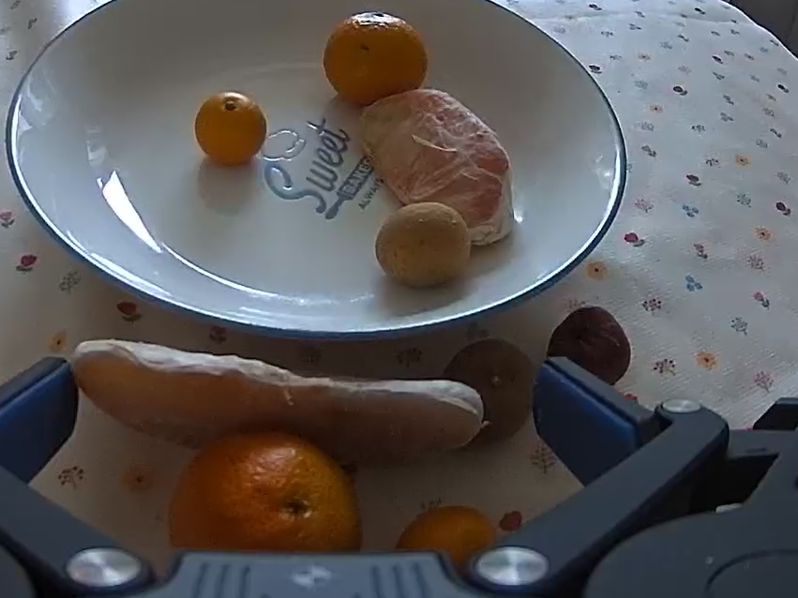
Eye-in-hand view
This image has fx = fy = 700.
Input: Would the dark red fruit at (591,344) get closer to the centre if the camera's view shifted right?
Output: yes
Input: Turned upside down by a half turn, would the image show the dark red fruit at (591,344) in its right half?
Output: no
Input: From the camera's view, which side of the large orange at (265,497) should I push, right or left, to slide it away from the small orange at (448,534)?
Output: right
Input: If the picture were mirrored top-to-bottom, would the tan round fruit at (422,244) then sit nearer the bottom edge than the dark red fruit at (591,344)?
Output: yes
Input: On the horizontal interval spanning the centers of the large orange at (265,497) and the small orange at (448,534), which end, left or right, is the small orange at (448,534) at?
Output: right
